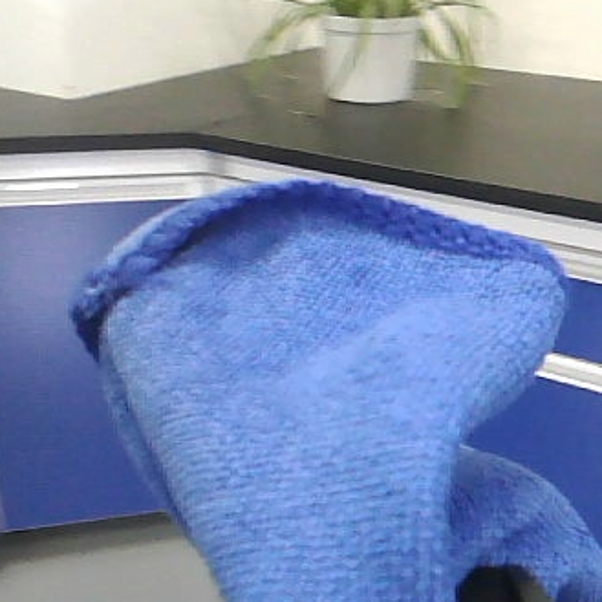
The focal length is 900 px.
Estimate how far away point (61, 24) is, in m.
1.369
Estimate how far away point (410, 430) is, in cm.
9.9
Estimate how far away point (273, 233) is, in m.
0.128
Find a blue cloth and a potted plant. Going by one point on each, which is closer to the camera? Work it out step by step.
Blue cloth: pixel (306, 343), depth ≈ 11.4 cm
Potted plant: pixel (376, 22), depth ≈ 138.1 cm
Comparison: 11.4 < 138.1
Answer: blue cloth
